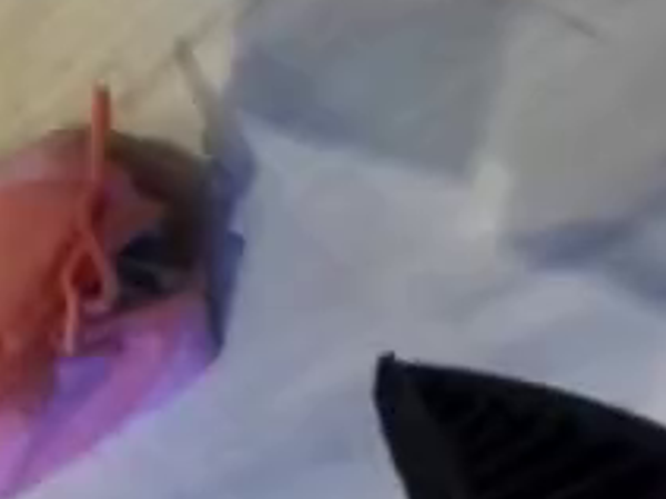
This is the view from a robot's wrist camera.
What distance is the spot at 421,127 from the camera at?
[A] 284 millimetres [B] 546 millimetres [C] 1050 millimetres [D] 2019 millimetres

[A]

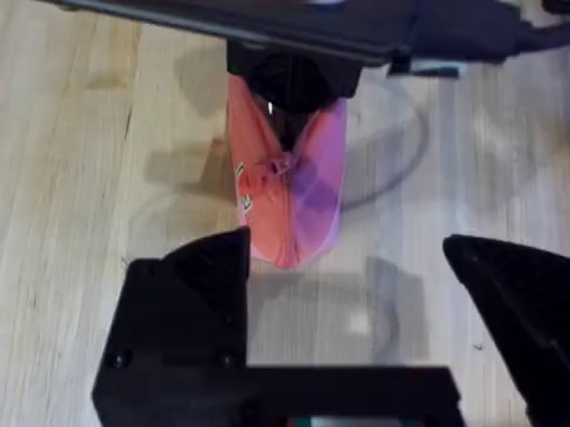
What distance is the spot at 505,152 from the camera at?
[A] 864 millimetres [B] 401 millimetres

[B]

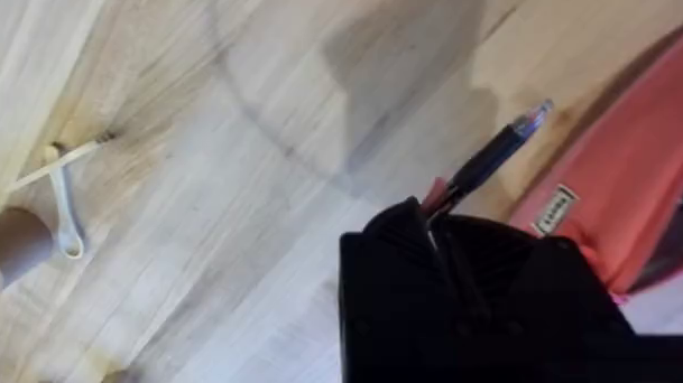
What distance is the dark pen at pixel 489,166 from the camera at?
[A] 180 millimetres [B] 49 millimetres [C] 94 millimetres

[A]

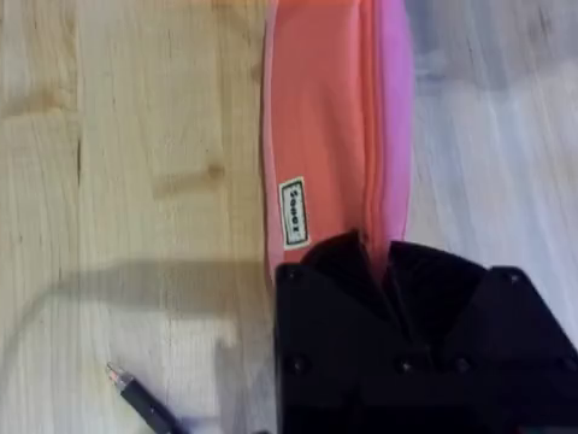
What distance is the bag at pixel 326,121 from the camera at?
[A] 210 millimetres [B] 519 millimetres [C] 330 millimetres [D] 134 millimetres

[A]

